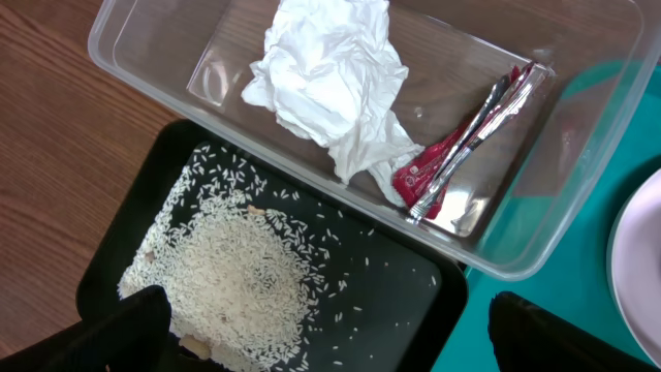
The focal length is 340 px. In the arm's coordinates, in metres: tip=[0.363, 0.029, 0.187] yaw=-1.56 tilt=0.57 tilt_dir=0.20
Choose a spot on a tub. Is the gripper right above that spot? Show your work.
Tub: pixel (537, 212)
Spot straight below the gripper: (356, 249)
Error right in the picture ≈ 0.112 m
Error up in the picture ≈ 0.030 m
Picture right, in the arm's axes = (cos(yaw), sin(yaw)) = (cos(-1.56), sin(-1.56)) = (0.011, -1.000)
Picture up, in the arm's axes = (-sin(yaw), cos(yaw)) = (1.000, 0.011)
Move = error right × picture right + error up × picture up = 0.112 × (0.011, -1.000) + 0.030 × (1.000, 0.011) = (0.031, -0.112) m
Target = tip + move = (0.363, 0.029) + (0.031, -0.112) = (0.394, -0.083) m
Distance to move = √(0.031² + (-0.112)²) = 0.116 m
Lined up (within 0.02 m)? 0.116 ≥ 0.02, so no
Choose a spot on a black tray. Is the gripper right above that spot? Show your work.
Black tray: pixel (114, 238)
Spot straight below the gripper: (356, 249)
Error right in the picture ≈ -0.205 m
Error up in the picture ≈ 0.007 m
Picture right, in the arm's axes = (cos(yaw), sin(yaw)) = (cos(-1.56), sin(-1.56)) = (0.011, -1.000)
Picture up, in the arm's axes = (-sin(yaw), cos(yaw)) = (1.000, 0.011)
Move = error right × picture right + error up × picture up = -0.205 × (0.011, -1.000) + 0.007 × (1.000, 0.011) = (0.005, 0.205) m
Target = tip + move = (0.363, 0.029) + (0.005, 0.205) = (0.368, 0.234) m
Distance to move = √(0.005² + 0.205²) = 0.205 m
Lined up (within 0.02 m)? 0.205 ≥ 0.02, so no
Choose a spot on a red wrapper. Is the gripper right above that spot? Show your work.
Red wrapper: pixel (453, 155)
Spot straight below the gripper: (356, 249)
Error right in the picture ≈ 0.073 m
Error up in the picture ≈ 0.072 m
Picture right, in the arm's axes = (cos(yaw), sin(yaw)) = (cos(-1.56), sin(-1.56)) = (0.011, -1.000)
Picture up, in the arm's axes = (-sin(yaw), cos(yaw)) = (1.000, 0.011)
Move = error right × picture right + error up × picture up = 0.073 × (0.011, -1.000) + 0.072 × (1.000, 0.011) = (0.073, -0.072) m
Target = tip + move = (0.363, 0.029) + (0.073, -0.072) = (0.436, -0.043) m
Distance to move = √(0.073² + (-0.072)²) = 0.103 m
Lined up (within 0.02 m)? 0.103 ≥ 0.02, so no
